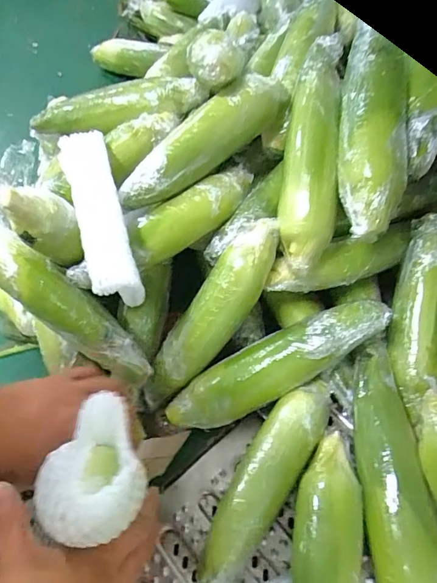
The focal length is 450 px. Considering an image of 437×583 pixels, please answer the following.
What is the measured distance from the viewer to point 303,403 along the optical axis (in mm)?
429

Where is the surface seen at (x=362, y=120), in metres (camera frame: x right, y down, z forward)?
(0.124, -0.148, 0.386)

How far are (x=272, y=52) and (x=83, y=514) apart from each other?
505 millimetres

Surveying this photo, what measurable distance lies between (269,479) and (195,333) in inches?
5.95

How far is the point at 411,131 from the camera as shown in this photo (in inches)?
15.72

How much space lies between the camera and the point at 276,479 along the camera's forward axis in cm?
40.0

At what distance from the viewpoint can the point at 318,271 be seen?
450 millimetres

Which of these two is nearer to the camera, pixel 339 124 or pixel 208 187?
pixel 339 124

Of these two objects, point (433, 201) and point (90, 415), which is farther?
point (433, 201)

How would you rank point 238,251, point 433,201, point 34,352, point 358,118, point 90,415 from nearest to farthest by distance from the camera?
point 90,415 < point 358,118 < point 238,251 < point 433,201 < point 34,352

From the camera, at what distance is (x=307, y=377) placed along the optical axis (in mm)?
442

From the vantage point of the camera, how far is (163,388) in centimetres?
47.4

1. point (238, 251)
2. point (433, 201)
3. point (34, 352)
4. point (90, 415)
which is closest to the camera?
point (90, 415)

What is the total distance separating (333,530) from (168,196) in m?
0.34

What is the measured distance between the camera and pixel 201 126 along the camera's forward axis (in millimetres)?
451

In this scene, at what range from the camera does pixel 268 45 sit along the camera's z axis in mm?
558

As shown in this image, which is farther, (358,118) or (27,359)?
(27,359)

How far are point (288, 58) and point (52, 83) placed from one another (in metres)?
0.68

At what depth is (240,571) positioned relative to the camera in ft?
1.28

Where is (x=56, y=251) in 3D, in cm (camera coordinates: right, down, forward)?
(-15.9, -4.0, 44.0)

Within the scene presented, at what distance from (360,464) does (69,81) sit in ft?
3.02

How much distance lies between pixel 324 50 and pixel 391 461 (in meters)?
0.39

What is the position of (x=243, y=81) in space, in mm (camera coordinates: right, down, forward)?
(24, -208, 442)
